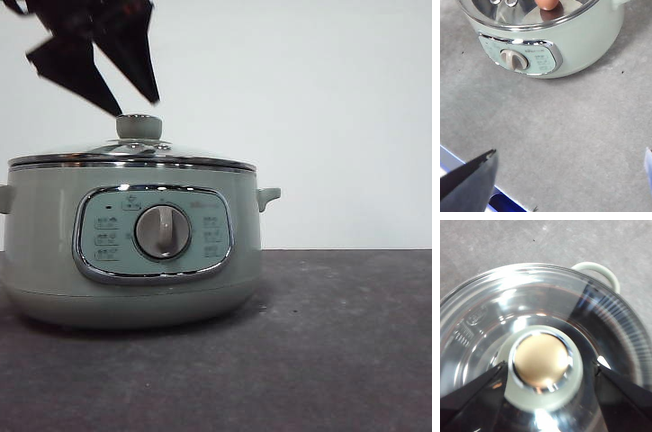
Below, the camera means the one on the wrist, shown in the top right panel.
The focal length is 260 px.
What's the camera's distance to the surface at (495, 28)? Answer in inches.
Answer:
13.3
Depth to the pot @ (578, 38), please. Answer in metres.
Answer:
0.343
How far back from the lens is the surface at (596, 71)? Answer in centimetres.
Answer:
42.7
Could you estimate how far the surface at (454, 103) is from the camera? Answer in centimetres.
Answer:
46.9
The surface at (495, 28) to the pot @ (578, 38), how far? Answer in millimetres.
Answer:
106
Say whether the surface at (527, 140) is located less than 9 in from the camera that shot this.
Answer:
Nope.
